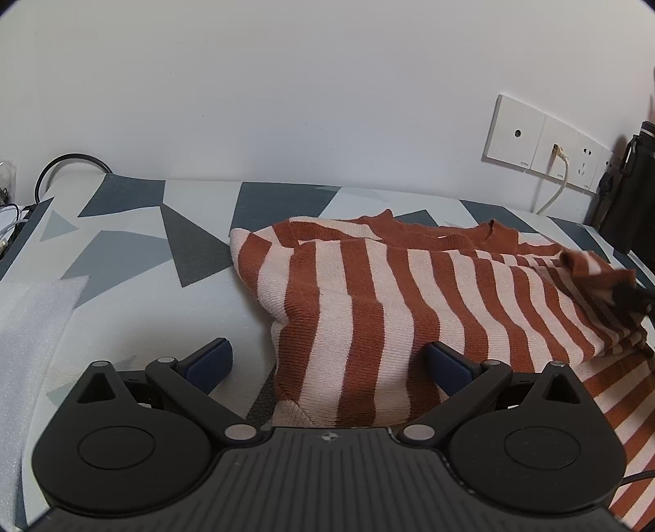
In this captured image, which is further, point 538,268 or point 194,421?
point 538,268

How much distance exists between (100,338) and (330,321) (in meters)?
0.143

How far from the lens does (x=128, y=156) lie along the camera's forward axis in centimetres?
29.5

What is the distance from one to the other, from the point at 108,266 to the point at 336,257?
0.589ft

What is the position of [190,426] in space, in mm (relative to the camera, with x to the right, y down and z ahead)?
(-32, 36, 59)

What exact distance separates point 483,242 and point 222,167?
11.66 inches

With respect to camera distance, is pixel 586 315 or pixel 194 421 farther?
pixel 586 315

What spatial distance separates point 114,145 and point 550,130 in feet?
1.930

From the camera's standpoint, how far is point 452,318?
0.167 meters

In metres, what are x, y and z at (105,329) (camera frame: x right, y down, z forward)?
(-0.141, 0.037, 0.151)

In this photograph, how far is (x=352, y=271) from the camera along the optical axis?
0.186m

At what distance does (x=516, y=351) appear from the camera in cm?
15.7

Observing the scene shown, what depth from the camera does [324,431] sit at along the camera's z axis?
6.1cm

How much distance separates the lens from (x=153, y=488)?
3.8 centimetres

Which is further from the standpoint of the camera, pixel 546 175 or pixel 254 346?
pixel 546 175

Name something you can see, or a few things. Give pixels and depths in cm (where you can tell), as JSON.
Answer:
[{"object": "sweater", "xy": [369, 295], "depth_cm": 17.0}, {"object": "black cable", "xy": [80, 156]}, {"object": "patterned cover", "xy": [123, 254], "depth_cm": 20.8}]

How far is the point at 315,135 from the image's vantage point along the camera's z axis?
319 millimetres

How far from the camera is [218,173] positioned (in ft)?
1.087
